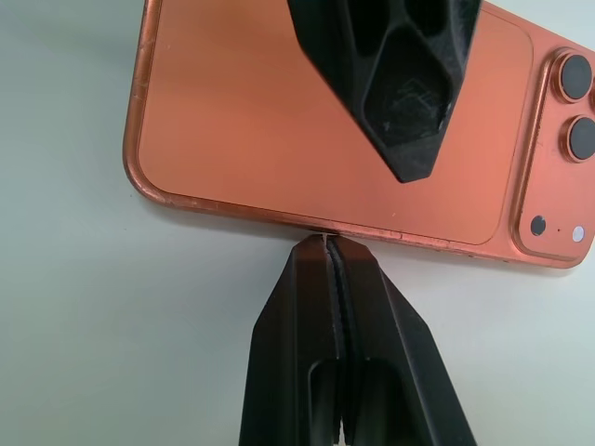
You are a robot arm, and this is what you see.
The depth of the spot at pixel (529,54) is 11.4 cm.
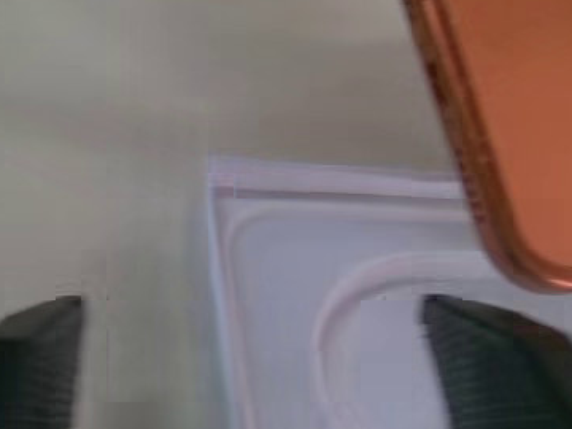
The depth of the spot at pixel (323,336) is 14.1 cm.
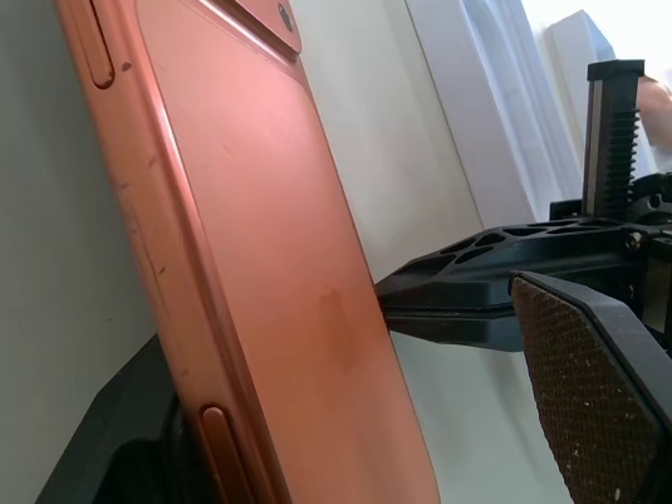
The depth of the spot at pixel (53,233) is 8.6 cm.
